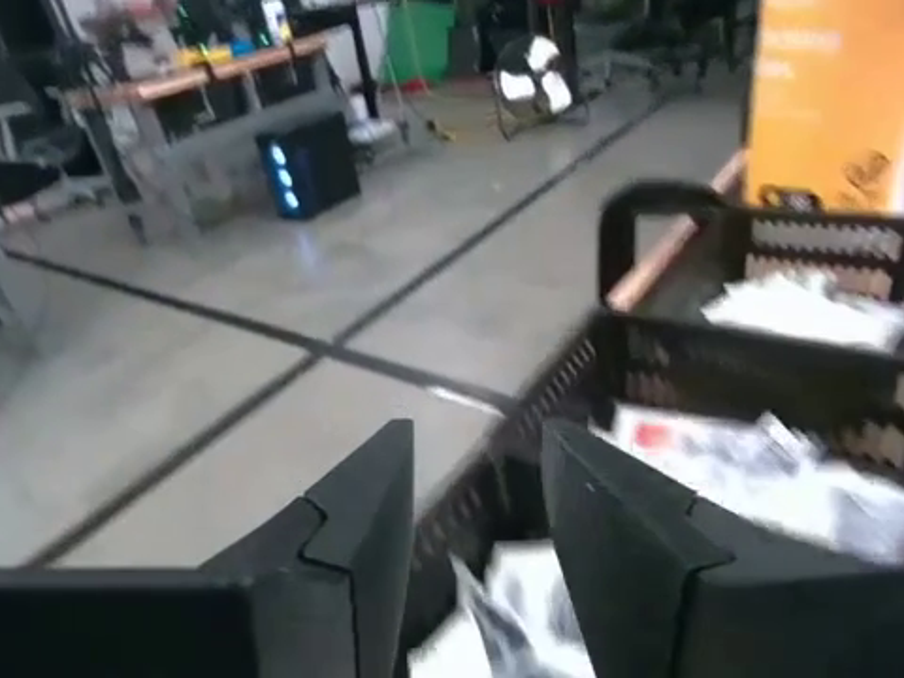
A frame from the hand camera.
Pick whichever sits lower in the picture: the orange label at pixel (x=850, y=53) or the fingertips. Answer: The fingertips.
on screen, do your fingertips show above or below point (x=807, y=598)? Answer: Above.
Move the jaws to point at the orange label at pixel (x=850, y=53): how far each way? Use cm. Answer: Right: 24.7 cm / up: 9.7 cm.
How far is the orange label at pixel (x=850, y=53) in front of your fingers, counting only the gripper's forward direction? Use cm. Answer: About 30.9 cm.
